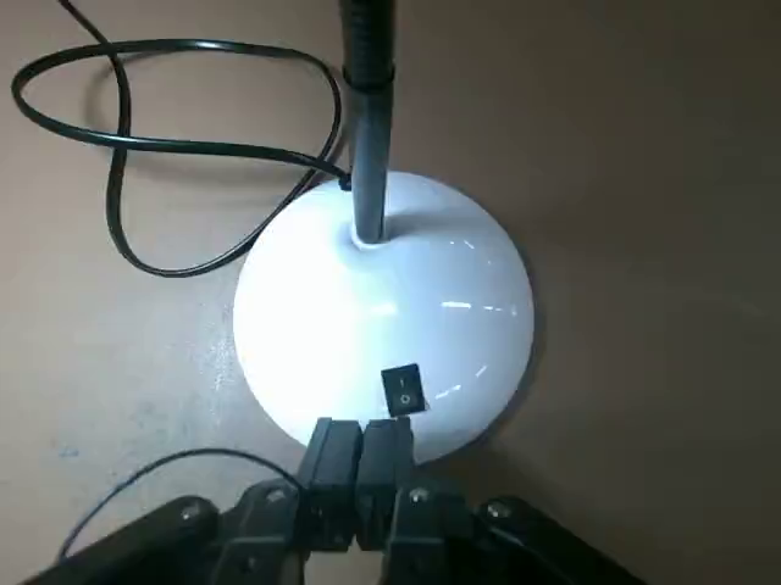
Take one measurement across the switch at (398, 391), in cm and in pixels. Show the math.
Real size ≈ 1.5 cm
Opposite edges: (384, 394), (421, 387)
Size in pixels = √((421 − 384)² + (394 − 387)²) = 38 px
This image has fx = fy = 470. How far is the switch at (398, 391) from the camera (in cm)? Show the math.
Depth = focal length × real size / size in pixels = 470 × 1.5 / 38 = 18.6 cm
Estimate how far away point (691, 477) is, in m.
0.219
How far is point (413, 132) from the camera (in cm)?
24.8
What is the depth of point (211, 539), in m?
0.094
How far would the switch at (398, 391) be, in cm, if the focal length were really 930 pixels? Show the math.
Depth = focal length × real size / size in pixels = 930 × 1.5 / 38 = 36.7 cm
